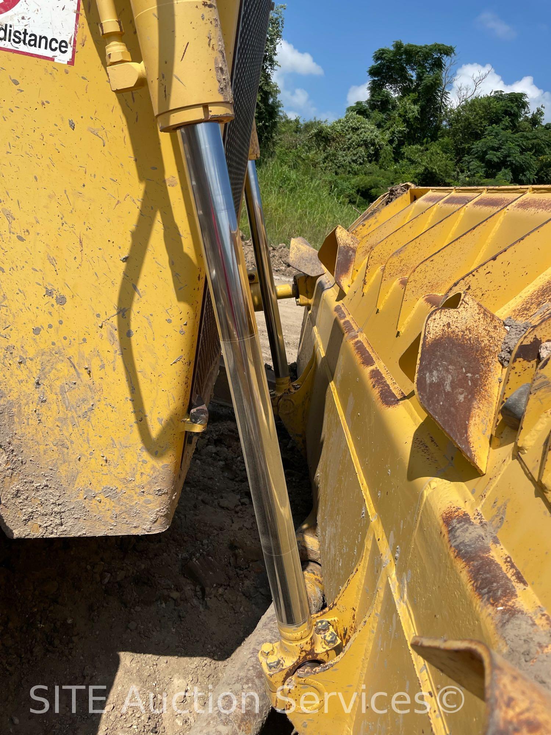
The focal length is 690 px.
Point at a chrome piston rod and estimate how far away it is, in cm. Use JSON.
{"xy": [244, 372], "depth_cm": 126.3}
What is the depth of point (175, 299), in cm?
135.6
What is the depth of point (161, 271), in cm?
134.5
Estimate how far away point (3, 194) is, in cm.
131.6
